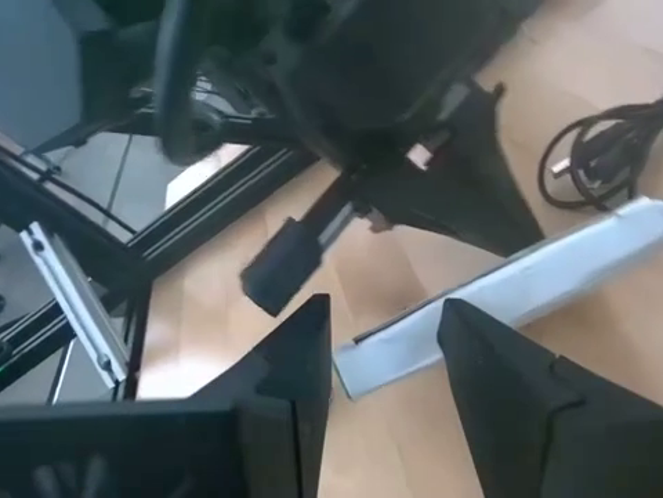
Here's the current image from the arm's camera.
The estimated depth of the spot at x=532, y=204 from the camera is 22.6 centimetres.
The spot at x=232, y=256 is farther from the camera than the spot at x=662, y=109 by 15.0 centimetres.
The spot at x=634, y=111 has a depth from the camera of 20.9 centimetres.
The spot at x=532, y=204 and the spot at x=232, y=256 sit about 22.5 centimetres from each other.
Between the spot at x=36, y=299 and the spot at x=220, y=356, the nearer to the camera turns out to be the spot at x=220, y=356.
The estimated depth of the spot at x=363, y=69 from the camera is 12.7 centimetres.
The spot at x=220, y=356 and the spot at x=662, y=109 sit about 28.2 centimetres from each other.
